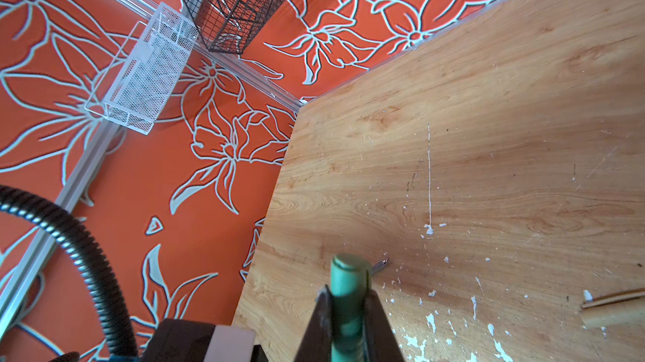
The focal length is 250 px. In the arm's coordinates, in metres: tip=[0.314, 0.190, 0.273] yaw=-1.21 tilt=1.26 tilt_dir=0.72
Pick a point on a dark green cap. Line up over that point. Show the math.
Dark green cap: at (347, 280)
Spot straight below the gripper: (545, 335)
Gap right in the picture ≈ 0.011 m (as if seen from straight overhead; perspective puts the point's pixel left of the landing spot)
Gap up in the picture ≈ 0.004 m
Picture right, in the arm's axes = (cos(yaw), sin(yaw)) = (cos(-1.21), sin(-1.21)) = (0.353, -0.936)
Picture up, in the arm's axes = (-sin(yaw), cos(yaw)) = (0.936, 0.353)
Move = gap right * picture right + gap up * picture up = 0.011 * (0.353, -0.936) + 0.004 * (0.936, 0.353) = (0.008, -0.009) m
New position = tip + move = (0.314, 0.190) + (0.008, -0.009) = (0.322, 0.181) m
Distance to move = sqrt(0.008^2 + (-0.009)^2) = 0.012 m
Lined up before the move (within 0.02 m)? 0.012 < 0.02, so yes
